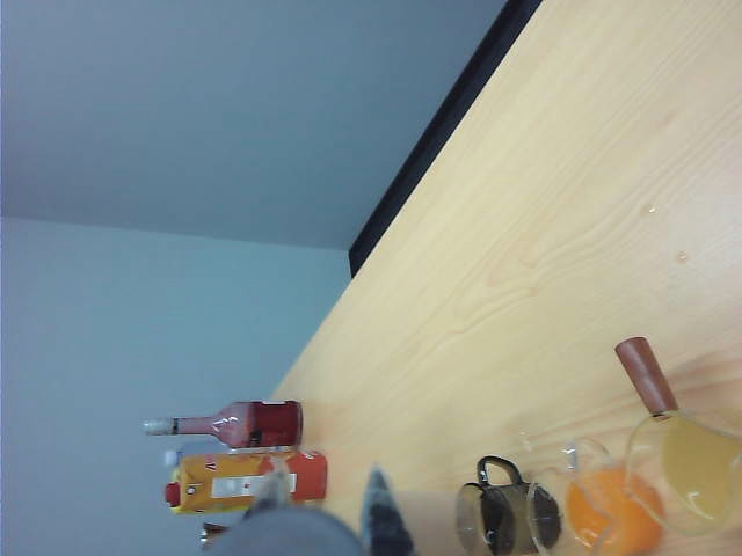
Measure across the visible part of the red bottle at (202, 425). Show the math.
Actual size ≈ 28.5 cm
Endpoints: (144, 425), (302, 425)
Apparent size = 302 − 144 = 158 px
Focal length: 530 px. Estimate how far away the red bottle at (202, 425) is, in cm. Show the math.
Depth = focal length × actual size / apparent size = 530 × 28.5 / 158 = 95.6 cm
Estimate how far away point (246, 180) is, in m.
2.238
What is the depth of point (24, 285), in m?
2.129
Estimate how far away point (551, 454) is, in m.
0.420
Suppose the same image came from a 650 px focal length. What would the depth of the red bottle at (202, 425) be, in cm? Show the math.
Depth = focal length × actual size / apparent size = 650 × 28.5 / 158 = 117.2 cm
